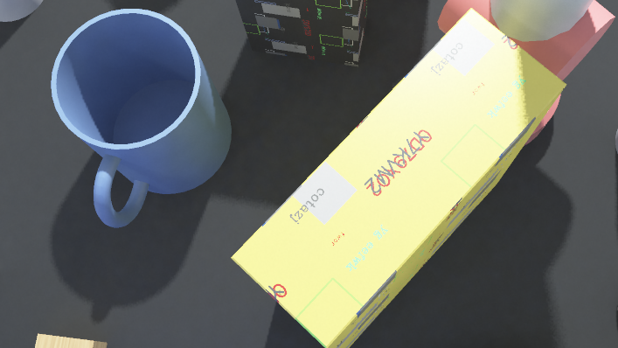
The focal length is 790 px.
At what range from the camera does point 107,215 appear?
0.477 m

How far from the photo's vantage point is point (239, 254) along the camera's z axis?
13.65 inches

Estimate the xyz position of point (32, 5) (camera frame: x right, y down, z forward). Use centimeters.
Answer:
(-20.6, -12.6, 59.6)

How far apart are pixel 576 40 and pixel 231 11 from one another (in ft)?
0.909

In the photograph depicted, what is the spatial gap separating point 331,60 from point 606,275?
0.243m

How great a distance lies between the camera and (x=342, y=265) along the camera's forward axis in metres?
0.343

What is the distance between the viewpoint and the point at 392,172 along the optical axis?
0.352 m

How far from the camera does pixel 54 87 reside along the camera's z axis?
463mm

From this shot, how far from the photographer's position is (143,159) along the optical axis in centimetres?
47.3

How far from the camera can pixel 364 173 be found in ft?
1.156

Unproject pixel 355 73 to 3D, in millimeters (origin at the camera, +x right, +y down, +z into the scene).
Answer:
(34, -74, 573)

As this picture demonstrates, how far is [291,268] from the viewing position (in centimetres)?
34.4

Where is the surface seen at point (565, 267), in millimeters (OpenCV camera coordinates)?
(175, 64, 528)

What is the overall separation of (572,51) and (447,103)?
0.302 feet

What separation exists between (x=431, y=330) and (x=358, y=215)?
0.673 ft

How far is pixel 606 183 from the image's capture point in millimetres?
541
